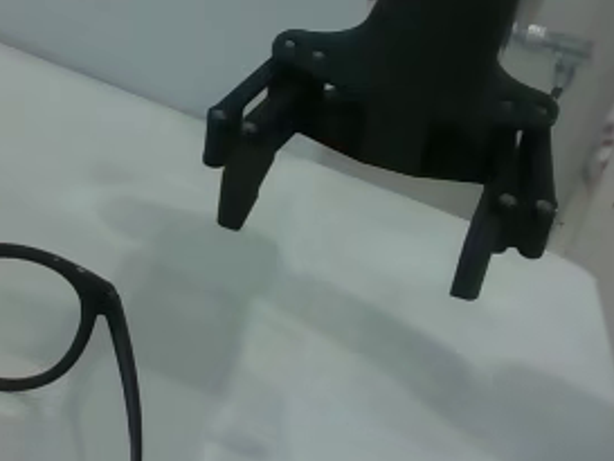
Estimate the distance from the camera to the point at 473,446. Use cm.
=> 58.5 centimeters.
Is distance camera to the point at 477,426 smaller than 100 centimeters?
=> Yep.
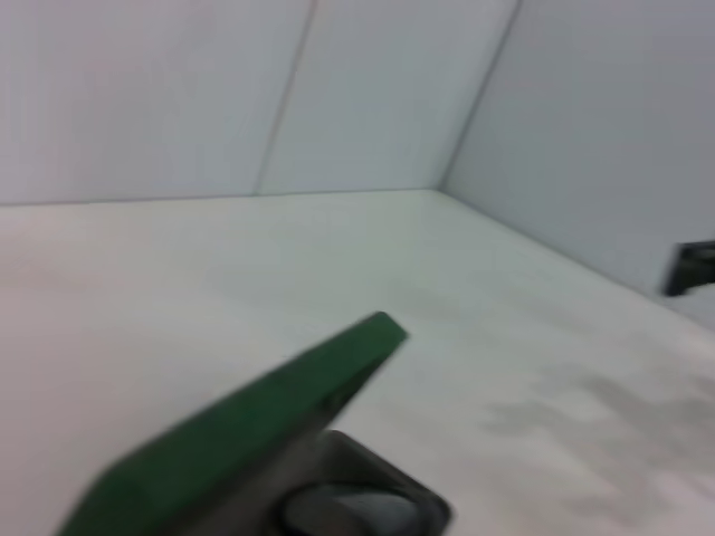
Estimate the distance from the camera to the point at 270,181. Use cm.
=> 60.9 centimeters.
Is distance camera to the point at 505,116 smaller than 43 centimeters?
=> Nope.
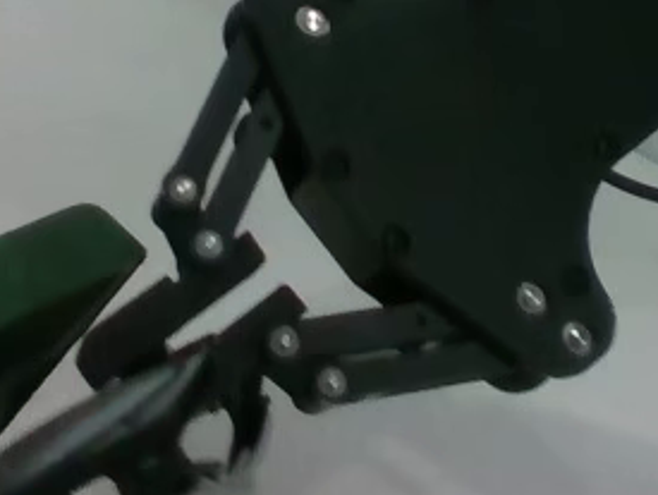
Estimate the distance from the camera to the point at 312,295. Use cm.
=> 49.8 centimeters.
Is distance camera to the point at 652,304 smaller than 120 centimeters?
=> Yep.
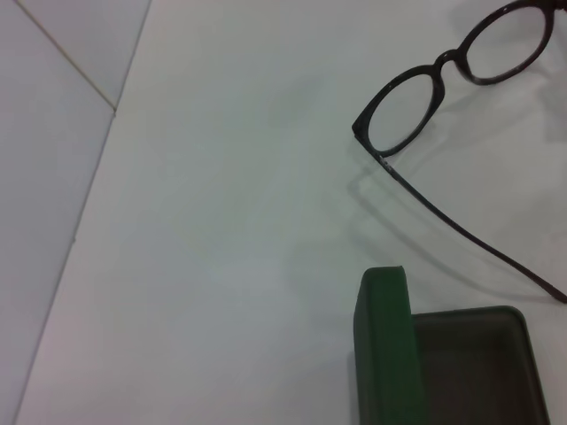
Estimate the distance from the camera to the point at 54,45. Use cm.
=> 42.6 centimeters.
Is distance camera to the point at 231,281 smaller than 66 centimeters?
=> Yep.
